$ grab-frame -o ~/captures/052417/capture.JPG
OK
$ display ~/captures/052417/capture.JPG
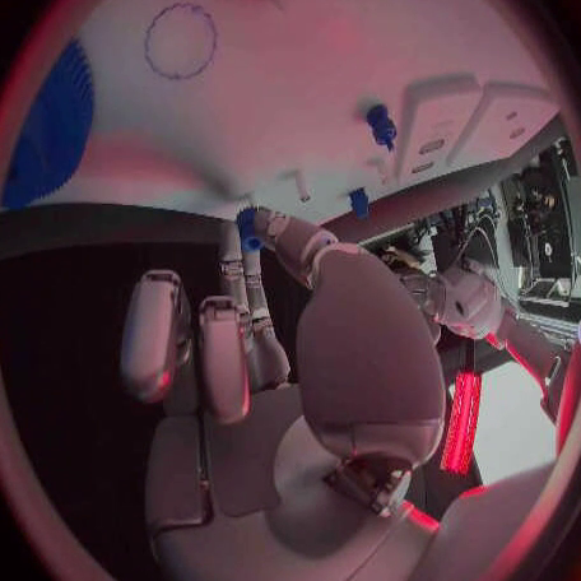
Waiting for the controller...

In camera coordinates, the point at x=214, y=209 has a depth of thirteen centimetres.
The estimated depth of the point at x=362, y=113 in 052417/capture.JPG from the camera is eight centimetres.
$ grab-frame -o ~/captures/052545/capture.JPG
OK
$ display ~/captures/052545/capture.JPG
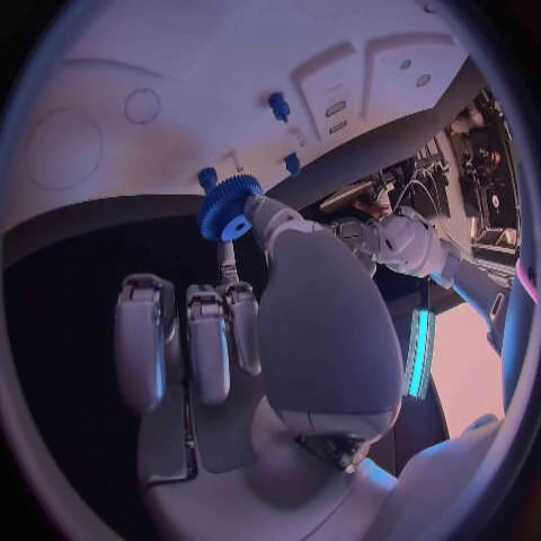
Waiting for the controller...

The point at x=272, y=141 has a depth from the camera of sixteen centimetres.
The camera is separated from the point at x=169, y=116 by seven centimetres.
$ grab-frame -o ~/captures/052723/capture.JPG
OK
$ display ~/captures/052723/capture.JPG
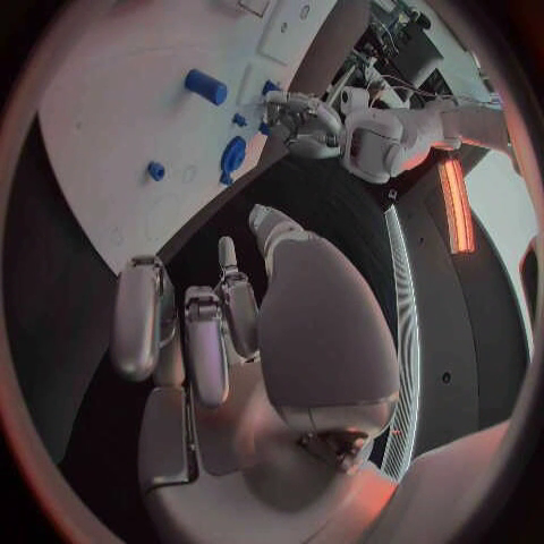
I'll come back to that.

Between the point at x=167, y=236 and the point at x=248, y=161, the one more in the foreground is the point at x=167, y=236.
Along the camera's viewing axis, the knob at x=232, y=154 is twenty-three centimetres out.
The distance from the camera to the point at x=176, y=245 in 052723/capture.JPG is twenty-eight centimetres.
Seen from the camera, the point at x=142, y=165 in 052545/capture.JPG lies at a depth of nine centimetres.
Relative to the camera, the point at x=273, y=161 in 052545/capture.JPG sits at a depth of twenty centimetres.
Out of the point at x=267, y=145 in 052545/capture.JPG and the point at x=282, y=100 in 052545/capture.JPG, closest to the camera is the point at x=282, y=100 in 052545/capture.JPG.
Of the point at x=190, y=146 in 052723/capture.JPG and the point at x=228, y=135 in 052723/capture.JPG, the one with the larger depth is the point at x=228, y=135 in 052723/capture.JPG.
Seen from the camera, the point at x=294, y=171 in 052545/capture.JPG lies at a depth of twenty centimetres.
